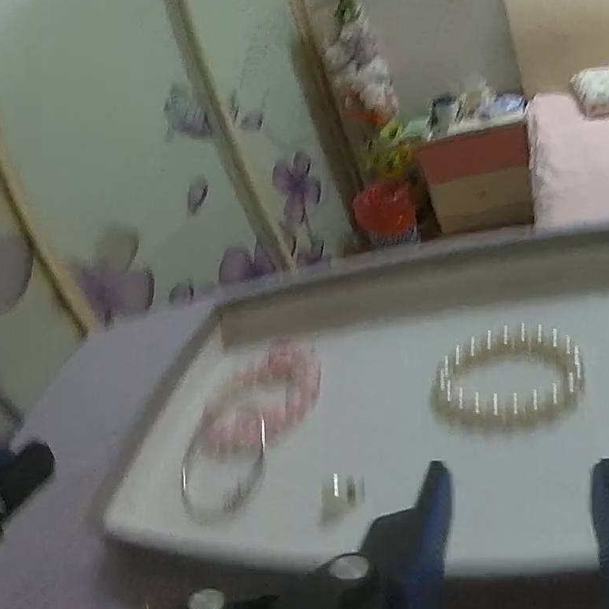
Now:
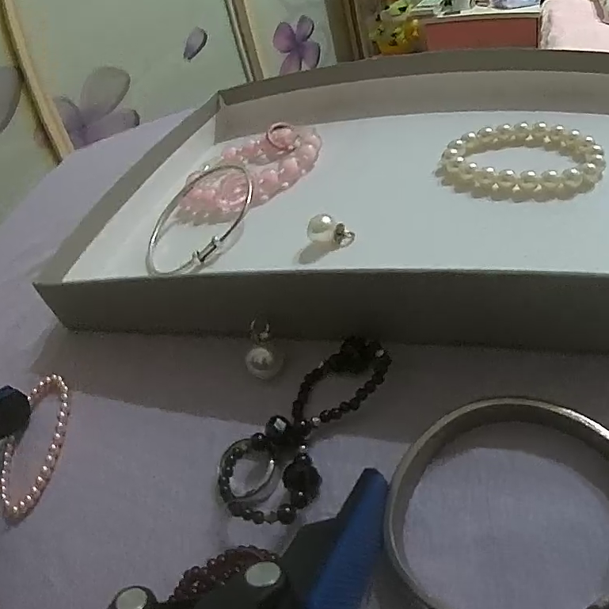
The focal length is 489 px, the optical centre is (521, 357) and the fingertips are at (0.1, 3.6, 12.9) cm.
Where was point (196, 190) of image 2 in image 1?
[215, 425]
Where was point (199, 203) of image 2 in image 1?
[220, 440]
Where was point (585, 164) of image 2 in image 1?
[566, 375]
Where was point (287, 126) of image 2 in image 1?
[287, 344]
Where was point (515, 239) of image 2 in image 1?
[505, 486]
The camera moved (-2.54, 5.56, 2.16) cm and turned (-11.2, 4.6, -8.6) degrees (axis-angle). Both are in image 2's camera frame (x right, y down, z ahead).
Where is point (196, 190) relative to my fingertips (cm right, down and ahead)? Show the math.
Match in image 1: (215, 425)
Lens distortion: too large to triangulate
Depth by eye ≈ 21.6 cm
Right of the camera ≈ -18.2 cm
Down from the camera ≈ -9.3 cm
From the fingertips = (right, down, depth) - fingertips = (-18.2, -9.3, 21.6) - (0.1, 3.6, 12.9) = (-18.3, -12.9, 8.7) cm
Between the fingers? no
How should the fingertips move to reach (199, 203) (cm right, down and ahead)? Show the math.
Match in image 1: (220, 440)
Lens distortion: too large to triangulate
Depth by eye ≈ 21.5 cm
Right of the camera ≈ -17.7 cm
Down from the camera ≈ -8.5 cm
From the fingertips = (right, down, depth) - fingertips = (-17.7, -8.5, 21.5) - (0.1, 3.6, 12.9) = (-17.8, -12.1, 8.6) cm
Between the fingers? no
